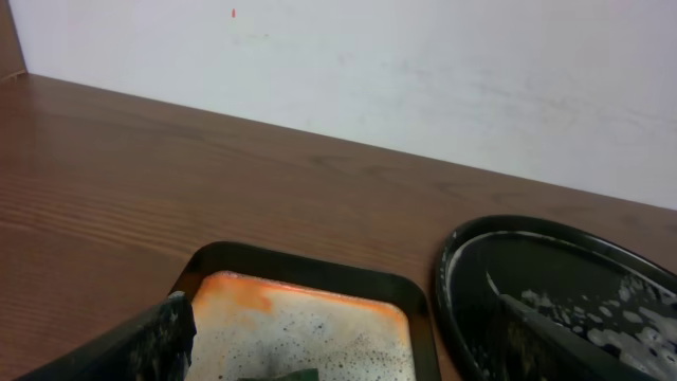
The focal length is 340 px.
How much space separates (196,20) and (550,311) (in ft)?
1.996

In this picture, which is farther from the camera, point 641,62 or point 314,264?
point 641,62

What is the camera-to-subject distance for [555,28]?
0.509 meters

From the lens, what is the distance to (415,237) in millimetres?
412

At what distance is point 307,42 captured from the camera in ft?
1.757

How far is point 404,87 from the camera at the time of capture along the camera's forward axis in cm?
56.3

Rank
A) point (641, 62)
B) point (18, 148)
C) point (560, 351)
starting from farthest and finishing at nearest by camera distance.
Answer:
point (641, 62) → point (18, 148) → point (560, 351)

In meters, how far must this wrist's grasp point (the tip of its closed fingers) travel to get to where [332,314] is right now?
0.197

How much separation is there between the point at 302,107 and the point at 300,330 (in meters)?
0.414

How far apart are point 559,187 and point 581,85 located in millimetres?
187

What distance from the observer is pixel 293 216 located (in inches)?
15.74

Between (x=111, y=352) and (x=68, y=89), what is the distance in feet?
2.215

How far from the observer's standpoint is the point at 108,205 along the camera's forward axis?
13.77 inches

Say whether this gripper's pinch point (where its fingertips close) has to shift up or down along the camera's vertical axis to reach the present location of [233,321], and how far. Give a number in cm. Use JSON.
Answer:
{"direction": "down", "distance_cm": 6.3}

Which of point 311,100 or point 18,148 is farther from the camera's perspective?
point 311,100

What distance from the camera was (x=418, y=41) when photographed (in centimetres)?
52.7

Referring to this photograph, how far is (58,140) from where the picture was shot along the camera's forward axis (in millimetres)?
433

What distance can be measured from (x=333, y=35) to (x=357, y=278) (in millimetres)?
394

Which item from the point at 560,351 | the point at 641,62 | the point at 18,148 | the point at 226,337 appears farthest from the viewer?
the point at 641,62

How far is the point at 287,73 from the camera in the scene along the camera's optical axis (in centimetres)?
56.1

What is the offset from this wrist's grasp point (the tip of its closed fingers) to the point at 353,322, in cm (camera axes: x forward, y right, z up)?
(18.4, 1.2, -7.2)

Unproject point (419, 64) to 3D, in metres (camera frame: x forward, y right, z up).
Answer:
(0.544, 0.125, 0.203)

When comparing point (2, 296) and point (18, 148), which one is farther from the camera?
point (18, 148)

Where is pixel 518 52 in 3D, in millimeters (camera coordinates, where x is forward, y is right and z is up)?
(529, 276, 216)

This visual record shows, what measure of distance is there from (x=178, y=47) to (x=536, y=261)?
605 mm

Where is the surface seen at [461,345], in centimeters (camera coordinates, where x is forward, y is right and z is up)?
(28.1, 9.9, -12.6)

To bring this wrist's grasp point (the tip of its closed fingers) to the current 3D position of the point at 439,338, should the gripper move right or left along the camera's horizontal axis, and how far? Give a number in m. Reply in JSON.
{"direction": "right", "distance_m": 0.087}
